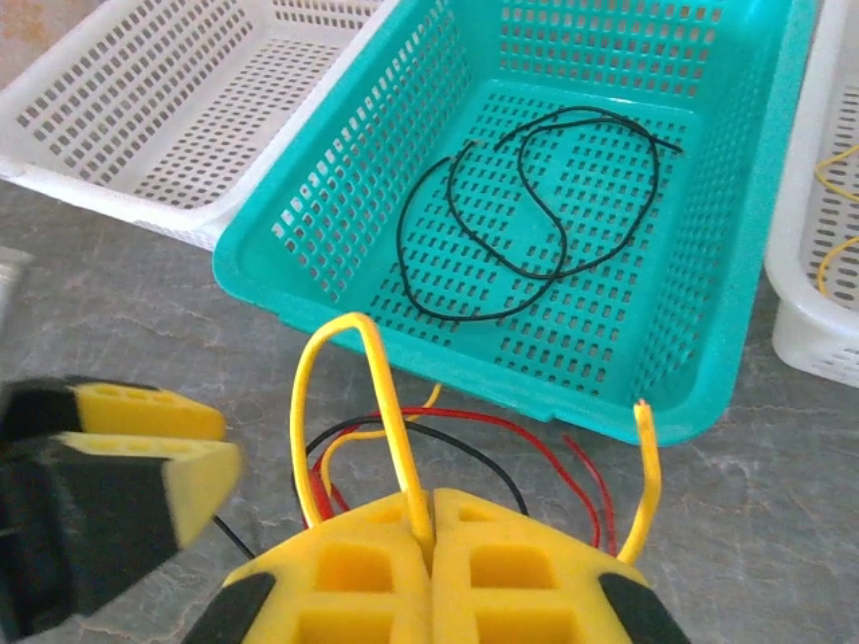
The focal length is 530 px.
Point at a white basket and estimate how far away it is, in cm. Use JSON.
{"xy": [822, 228], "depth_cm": 34.7}
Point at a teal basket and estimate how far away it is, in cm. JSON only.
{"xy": [651, 325], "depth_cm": 32.3}
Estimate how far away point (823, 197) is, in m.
0.36
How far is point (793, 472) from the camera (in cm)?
28.4
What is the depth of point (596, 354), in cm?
33.1
